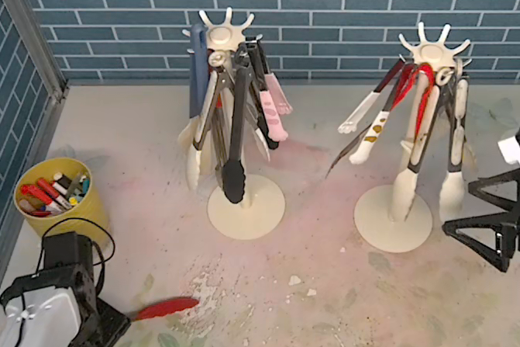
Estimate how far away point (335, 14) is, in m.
1.139
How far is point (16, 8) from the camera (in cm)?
109.0
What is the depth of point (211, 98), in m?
0.737
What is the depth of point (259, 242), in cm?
99.0
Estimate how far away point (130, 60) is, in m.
1.238
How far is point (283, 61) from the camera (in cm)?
123.7
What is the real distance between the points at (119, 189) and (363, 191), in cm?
45.2
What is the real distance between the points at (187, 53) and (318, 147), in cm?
46.3
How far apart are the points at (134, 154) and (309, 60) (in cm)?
41.1
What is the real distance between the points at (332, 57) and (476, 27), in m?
0.304
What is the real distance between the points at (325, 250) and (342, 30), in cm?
45.2
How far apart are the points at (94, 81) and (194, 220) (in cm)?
46.1
